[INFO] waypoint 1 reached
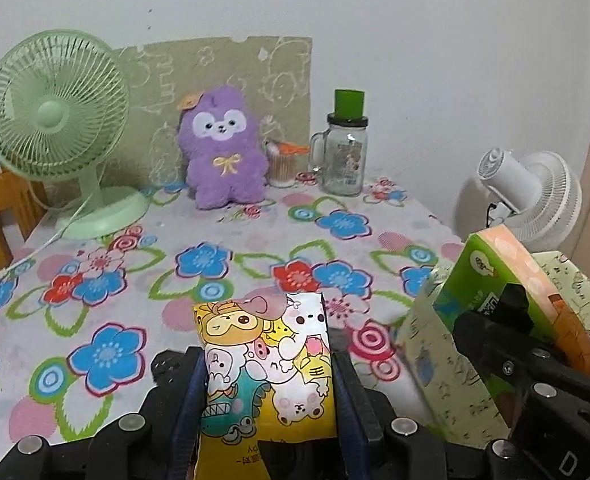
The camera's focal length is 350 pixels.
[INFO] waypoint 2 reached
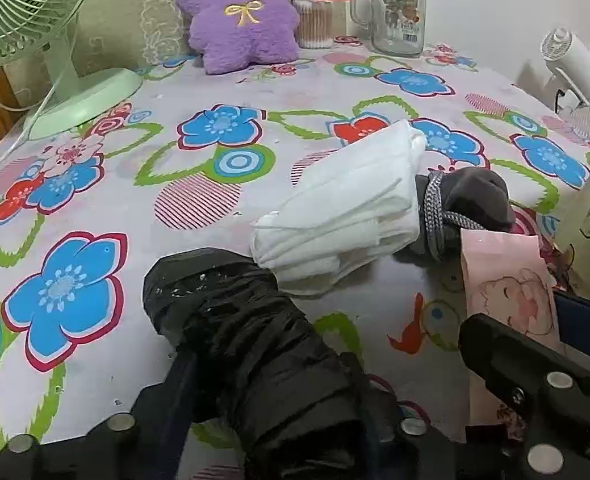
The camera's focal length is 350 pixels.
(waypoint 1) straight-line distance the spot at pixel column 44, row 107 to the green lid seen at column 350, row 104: 17.9 inches
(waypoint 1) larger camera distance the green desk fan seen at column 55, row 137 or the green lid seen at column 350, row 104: the green lid
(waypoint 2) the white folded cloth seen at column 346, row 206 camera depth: 5.3 inches
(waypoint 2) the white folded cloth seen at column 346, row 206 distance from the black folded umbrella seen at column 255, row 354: 2.6 inches
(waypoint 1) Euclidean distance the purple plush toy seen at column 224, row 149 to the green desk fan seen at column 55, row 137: 10.4 inches
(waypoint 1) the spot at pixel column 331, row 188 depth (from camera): 24.4 inches
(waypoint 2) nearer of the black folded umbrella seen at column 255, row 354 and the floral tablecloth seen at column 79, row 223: the black folded umbrella
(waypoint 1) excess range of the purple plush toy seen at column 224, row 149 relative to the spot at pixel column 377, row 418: 18.1 inches
